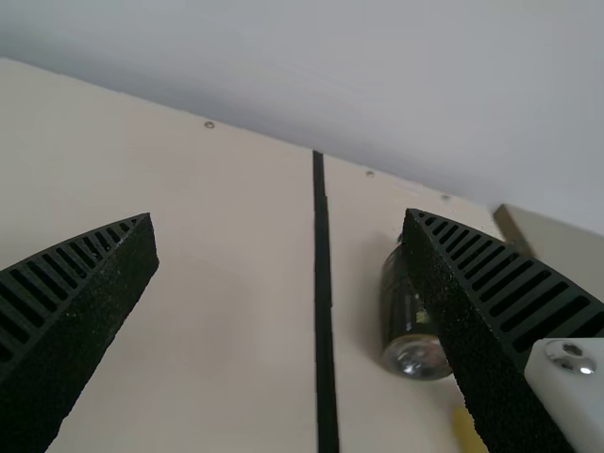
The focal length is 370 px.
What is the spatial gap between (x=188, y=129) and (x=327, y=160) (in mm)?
210

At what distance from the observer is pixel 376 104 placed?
0.585 meters

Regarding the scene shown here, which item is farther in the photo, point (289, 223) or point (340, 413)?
point (289, 223)

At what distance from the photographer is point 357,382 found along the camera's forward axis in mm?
323

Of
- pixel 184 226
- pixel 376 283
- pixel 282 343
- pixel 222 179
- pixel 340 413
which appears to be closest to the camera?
pixel 340 413

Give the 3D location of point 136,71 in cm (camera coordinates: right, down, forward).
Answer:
(-25.1, -23.4, 55.4)

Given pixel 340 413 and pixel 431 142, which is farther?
pixel 431 142

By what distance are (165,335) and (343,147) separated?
1.457 ft

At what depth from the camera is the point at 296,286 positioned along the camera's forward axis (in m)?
0.377

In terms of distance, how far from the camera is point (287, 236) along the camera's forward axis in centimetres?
42.5

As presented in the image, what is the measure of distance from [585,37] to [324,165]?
396mm

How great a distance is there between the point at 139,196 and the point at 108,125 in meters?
0.139

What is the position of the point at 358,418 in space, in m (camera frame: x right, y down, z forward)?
(0.045, 0.157, 0.300)

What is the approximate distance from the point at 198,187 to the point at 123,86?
0.866ft

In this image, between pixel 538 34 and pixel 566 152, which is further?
pixel 566 152

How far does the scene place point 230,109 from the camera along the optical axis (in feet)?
1.945

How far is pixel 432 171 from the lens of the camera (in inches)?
26.05

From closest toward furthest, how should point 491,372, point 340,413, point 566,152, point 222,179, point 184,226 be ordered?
point 491,372
point 340,413
point 184,226
point 222,179
point 566,152

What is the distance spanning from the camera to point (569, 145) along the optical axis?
2.012 feet

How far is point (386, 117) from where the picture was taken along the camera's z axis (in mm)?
599

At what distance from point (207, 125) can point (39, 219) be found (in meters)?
0.268

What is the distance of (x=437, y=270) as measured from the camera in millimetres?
96

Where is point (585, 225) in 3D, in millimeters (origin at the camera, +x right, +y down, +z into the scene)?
(560, -2, 725)
